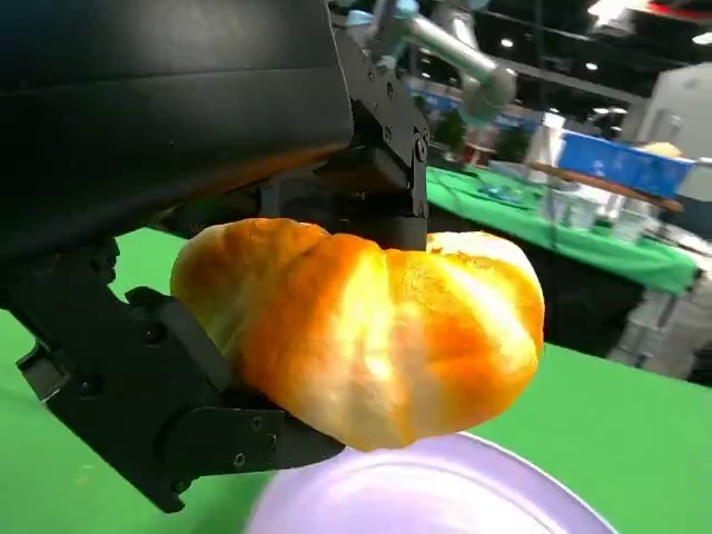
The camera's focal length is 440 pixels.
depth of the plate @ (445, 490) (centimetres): 24.7
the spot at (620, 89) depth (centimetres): 416.6
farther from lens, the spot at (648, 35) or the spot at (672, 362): spot at (648, 35)
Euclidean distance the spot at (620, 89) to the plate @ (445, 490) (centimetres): 497.2
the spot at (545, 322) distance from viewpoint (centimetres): 85.6
